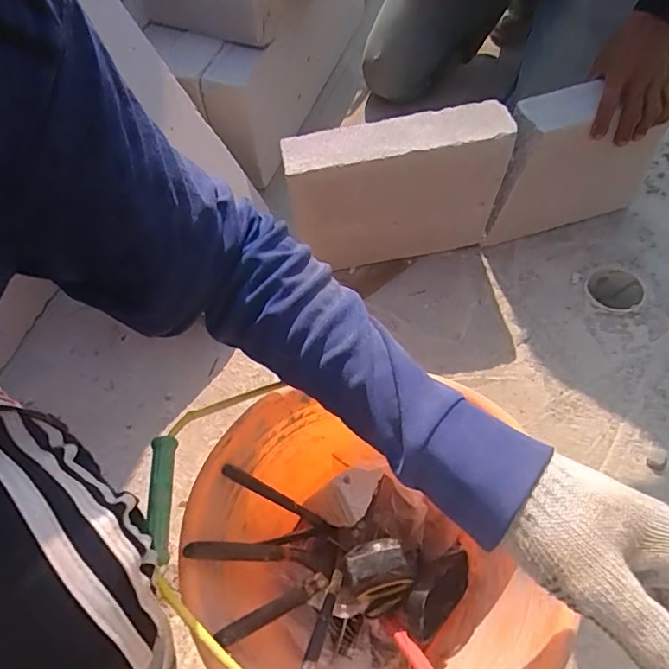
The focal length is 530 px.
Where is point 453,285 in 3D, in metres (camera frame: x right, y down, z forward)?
(0.177, -0.073, 0.791)

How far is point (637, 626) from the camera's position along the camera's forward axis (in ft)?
0.82

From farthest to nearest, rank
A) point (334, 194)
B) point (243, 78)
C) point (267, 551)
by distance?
point (243, 78), point (334, 194), point (267, 551)

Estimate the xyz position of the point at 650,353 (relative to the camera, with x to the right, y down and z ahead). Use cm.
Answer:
(41.7, 2.6, 70.3)

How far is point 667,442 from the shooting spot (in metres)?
0.65

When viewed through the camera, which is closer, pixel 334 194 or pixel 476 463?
pixel 476 463

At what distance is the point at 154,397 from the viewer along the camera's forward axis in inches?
28.13

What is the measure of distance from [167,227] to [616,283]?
0.69 m

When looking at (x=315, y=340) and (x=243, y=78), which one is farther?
(x=243, y=78)

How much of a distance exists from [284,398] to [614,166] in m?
0.58

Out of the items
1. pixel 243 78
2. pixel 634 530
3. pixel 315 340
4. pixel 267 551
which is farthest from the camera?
pixel 243 78

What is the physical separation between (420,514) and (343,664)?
159mm

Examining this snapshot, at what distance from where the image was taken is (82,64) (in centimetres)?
21.8

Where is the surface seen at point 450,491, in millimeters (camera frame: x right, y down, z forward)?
(66, 89, 303)

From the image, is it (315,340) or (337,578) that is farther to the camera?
(337,578)

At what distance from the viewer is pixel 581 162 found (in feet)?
2.36

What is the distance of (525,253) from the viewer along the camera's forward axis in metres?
0.80

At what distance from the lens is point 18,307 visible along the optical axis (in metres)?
0.74

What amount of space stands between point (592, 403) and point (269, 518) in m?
0.43

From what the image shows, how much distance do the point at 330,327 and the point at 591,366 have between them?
49.6 centimetres

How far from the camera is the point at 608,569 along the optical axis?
0.842ft

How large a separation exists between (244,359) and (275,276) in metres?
0.40

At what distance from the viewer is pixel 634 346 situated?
0.71 m
